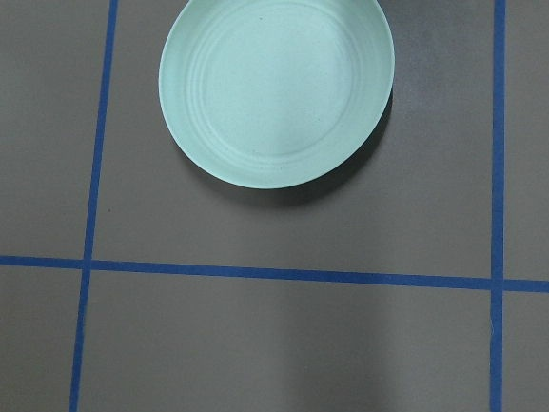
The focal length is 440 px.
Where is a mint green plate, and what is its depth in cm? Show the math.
Pixel: (276, 86)
Edges: (160, 94), (389, 94)
Apparent size = 389 - 160 = 229 px
Real size: about 22.4 cm
Distance = focal length * real size / apparent size = 440 * 22.4 / 229 = 43.0 cm
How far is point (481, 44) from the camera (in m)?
0.41
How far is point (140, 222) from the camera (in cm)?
45.8
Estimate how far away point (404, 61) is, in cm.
42.3
